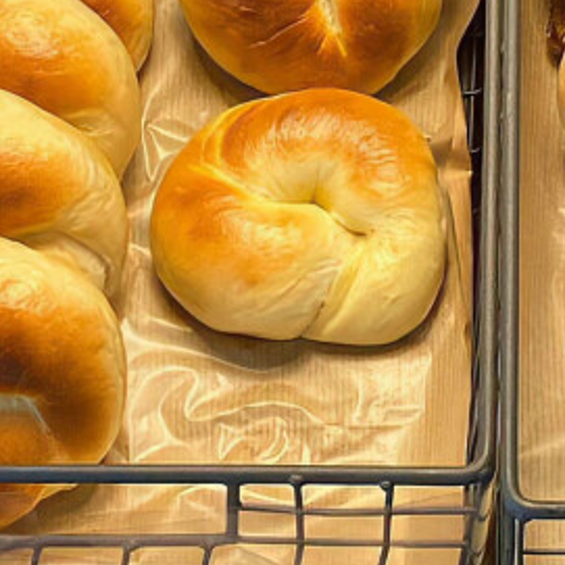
the depth at the baked bread bun at (303, 222)? No need to be exact.
Answer:
About 38 inches from the camera.
For my lab report, what is the width of the baked bread bun at (303, 222)? No need to be exact.
Answer:
4 inches or so.
